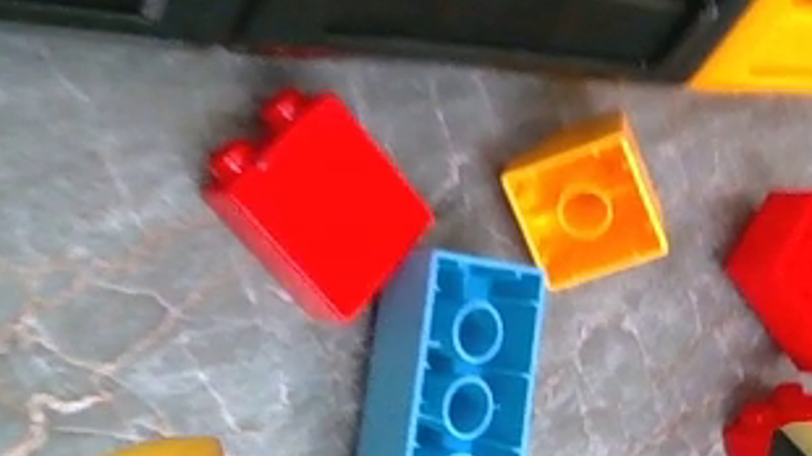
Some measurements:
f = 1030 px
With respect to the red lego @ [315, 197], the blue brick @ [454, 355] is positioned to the right in the frame.
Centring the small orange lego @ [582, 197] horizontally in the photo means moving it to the left.
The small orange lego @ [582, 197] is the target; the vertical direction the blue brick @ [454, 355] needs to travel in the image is up.
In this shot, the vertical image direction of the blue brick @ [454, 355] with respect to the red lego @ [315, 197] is down.
